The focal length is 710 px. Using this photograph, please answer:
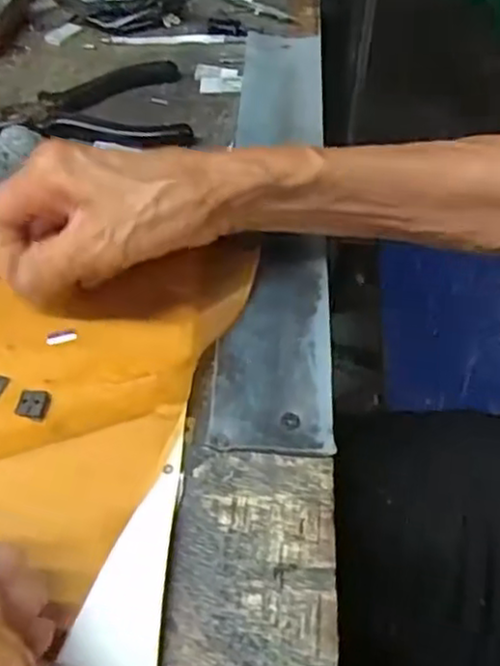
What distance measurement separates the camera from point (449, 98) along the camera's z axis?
1.900m

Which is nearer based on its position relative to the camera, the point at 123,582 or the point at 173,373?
the point at 123,582

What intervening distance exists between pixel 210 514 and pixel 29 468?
73 mm

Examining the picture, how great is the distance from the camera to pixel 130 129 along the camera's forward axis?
1.385 feet

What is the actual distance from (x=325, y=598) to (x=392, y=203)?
0.545 feet

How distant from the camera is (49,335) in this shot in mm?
327

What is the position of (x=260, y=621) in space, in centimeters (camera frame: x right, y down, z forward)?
(0.3, 9.8, 25.1)

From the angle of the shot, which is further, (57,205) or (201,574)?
(57,205)

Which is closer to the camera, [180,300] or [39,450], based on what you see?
[39,450]

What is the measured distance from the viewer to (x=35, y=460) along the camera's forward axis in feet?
0.920

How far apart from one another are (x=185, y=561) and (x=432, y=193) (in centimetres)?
18.6

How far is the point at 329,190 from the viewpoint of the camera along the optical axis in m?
0.305

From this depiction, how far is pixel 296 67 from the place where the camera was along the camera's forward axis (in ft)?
1.583

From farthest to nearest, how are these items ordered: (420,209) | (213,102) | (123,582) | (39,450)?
(213,102)
(420,209)
(39,450)
(123,582)

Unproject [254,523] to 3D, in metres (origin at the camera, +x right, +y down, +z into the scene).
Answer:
(0.001, 0.071, 0.274)

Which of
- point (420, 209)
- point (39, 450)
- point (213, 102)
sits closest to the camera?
point (39, 450)

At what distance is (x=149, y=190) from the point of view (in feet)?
0.917

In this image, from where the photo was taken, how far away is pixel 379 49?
1797 mm

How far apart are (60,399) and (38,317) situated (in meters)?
0.049

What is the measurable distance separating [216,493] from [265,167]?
133 mm

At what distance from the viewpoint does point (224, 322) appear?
0.324 metres

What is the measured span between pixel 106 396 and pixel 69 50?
0.328 m

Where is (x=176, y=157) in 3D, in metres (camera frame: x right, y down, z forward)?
(-0.030, -0.072, 0.285)
